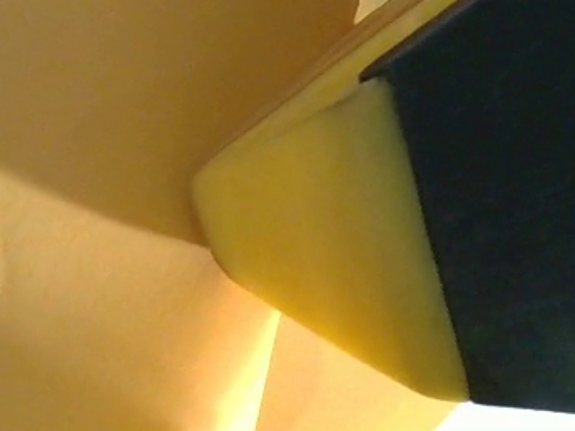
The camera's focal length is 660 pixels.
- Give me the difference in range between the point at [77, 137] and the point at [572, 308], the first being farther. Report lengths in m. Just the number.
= 0.022
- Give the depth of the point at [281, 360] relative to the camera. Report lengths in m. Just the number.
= 0.104
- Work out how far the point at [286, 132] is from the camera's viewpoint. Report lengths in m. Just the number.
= 0.064
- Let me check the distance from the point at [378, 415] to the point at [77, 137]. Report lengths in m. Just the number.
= 0.072
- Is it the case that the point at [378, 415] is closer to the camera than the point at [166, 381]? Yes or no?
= No.
